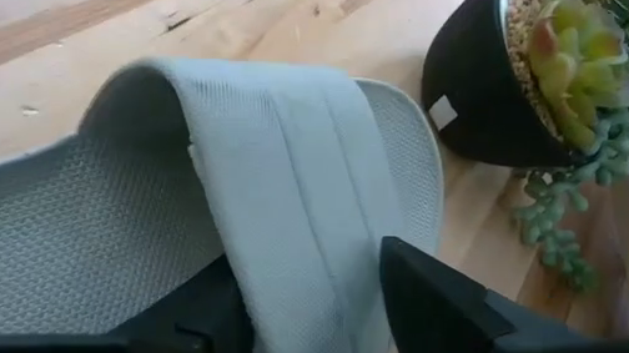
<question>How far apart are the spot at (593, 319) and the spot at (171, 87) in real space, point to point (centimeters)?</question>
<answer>29.4 centimeters</answer>
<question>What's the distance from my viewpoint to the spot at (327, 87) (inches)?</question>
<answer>4.2 inches</answer>
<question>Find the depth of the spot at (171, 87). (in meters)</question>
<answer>0.089 meters</answer>
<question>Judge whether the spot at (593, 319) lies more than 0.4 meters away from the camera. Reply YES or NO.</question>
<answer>NO</answer>
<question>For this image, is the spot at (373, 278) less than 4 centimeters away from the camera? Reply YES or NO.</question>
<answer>NO</answer>
